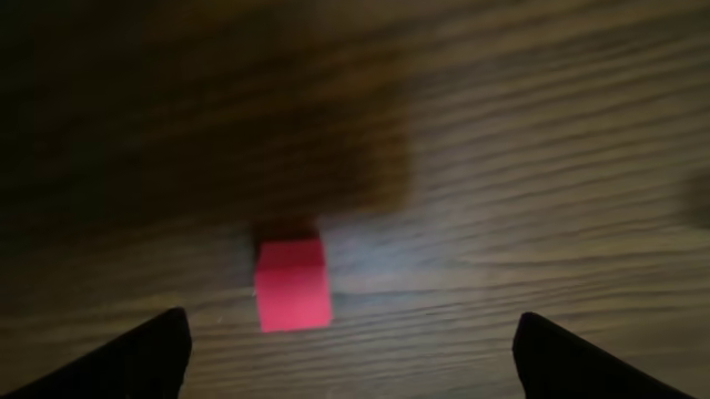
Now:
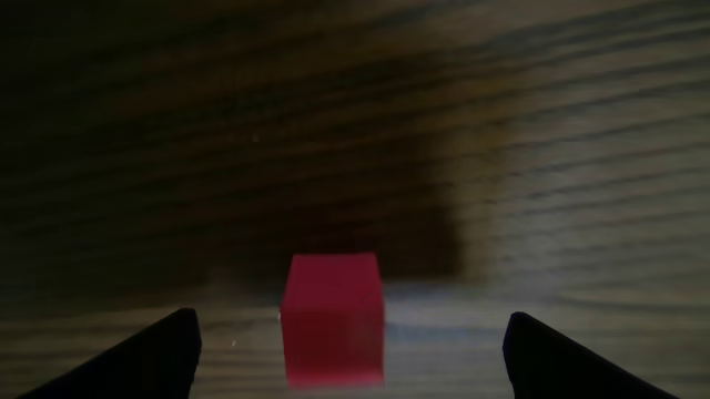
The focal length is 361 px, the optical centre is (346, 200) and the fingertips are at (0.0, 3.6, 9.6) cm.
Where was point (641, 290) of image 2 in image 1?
[518, 252]
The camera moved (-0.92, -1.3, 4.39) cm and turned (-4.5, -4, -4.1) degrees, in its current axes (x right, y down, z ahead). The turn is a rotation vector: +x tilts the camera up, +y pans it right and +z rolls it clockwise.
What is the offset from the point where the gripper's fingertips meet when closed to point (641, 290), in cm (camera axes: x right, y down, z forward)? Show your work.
Same point in image 1: (518, 252)
Lens distortion: small
Without the rotation = (518, 252) rotated by (4.5, 4, 4.1) degrees = (545, 238)
Parallax in x = 545 − 641 = -96 px
Pixels from centre = 545 − 346 = 199 px
Depth = (focal length × move right − pixels from centre × move ahead) / parallax = (361 × (-0.92) − 199 × 4.39) / (-96) = (-332.12 − 873.61) / (-96) = -1205.73 / (-96) = 12.6 cm
Right of the camera = (x − centre x) × depth / focal length = (641 − 346) × 12.6 / 361 = 10.3 cm
Down from the camera = (y − centre y) × depth / focal length = (290 − 200) × 12.6 / 361 = 3.1 cm
Offset = (right, down, depth) − fingertips = (10.3, 3.1, 12.6) − (0.0, 3.6, 9.6) = (10.3, -0.5, 3.0) cm
Is that point where the fingertips would close? no
